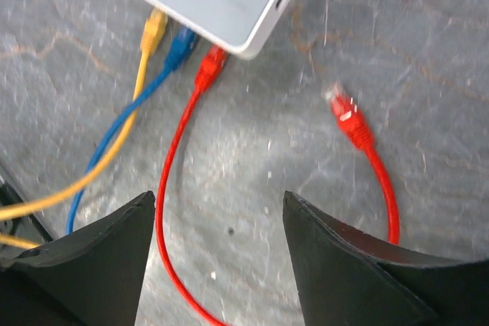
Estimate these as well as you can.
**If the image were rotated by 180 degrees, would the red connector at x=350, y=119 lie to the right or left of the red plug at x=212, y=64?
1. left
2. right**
1.

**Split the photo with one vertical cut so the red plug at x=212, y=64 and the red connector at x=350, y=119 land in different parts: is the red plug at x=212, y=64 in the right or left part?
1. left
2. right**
1.

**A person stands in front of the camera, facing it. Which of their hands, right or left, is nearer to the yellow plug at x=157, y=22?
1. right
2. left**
1.

